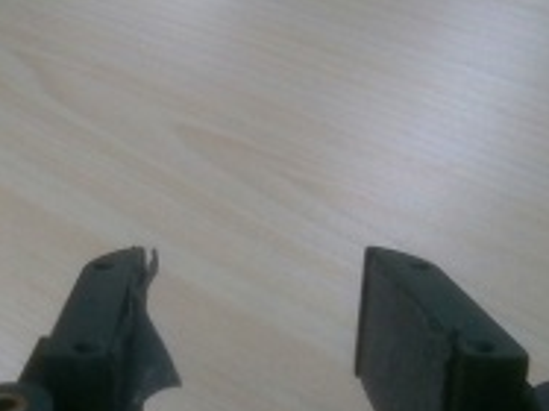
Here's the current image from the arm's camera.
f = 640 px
Q1. Say the depth of the point at (233, 27).
(1) 0.299 m
(2) 0.633 m
(3) 0.206 m
(4) 0.435 m
A1. (1) 0.299 m

Q2. Depth estimate for the point at (230, 295), please.
(1) 0.180 m
(2) 0.086 m
A2. (1) 0.180 m

Q3. Which object has the greater depth, the point at (374, 168) or the point at (544, 350)?
(1) the point at (374, 168)
(2) the point at (544, 350)
A3. (1) the point at (374, 168)

Q4. How far is the point at (127, 142) from me, looking through this camera?
(1) 0.483 m
(2) 0.226 m
A4. (2) 0.226 m

Q5. Which one is more distant from the lens: the point at (118, 22) or the point at (51, 127)?
(1) the point at (51, 127)
(2) the point at (118, 22)
A5. (2) the point at (118, 22)

Q6. Can you estimate how far the point at (118, 22) is from the point at (127, 142)?
(1) 0.174 m
(2) 0.025 m
(3) 0.091 m
(4) 0.047 m
A6. (3) 0.091 m

